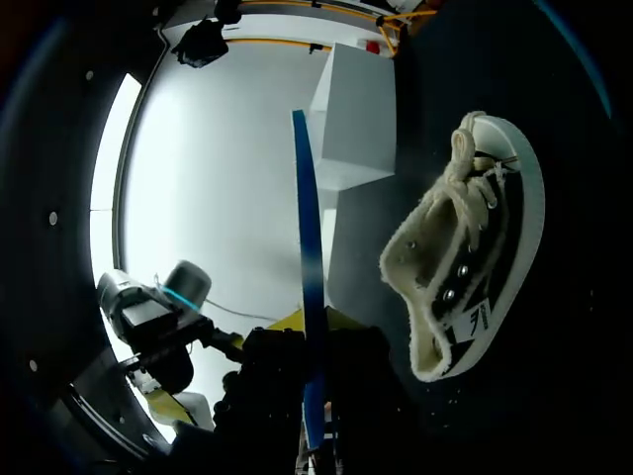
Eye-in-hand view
Q1. How much farther from the camera is point (338, 263) than point (159, 316) (meters)? Return JSON.
A1. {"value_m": 0.49}

Q2. point (443, 76) or point (201, 92) nearer to camera
Return JSON.
A2. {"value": "point (443, 76)"}

Q3. Give an estimate of the distance between point (289, 313) and point (443, 76). In meters, please. Return JSON.
A3. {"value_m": 1.73}

Q4. Could you check if point (245, 252) is closer to the camera than 0.8 meters? Return JSON.
A4. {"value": false}

Q5. Point (289, 313) is how far from the camera (meters)? Return JSON.
A5. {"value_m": 1.63}

Q6. i need the depth for point (216, 101)
In meters, please. Return JSON.
A6. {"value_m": 1.32}

Q7. What's the as-the-crow-flies distance from point (338, 263) to point (245, 252) (meters)? Return JSON.
A7. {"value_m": 1.04}

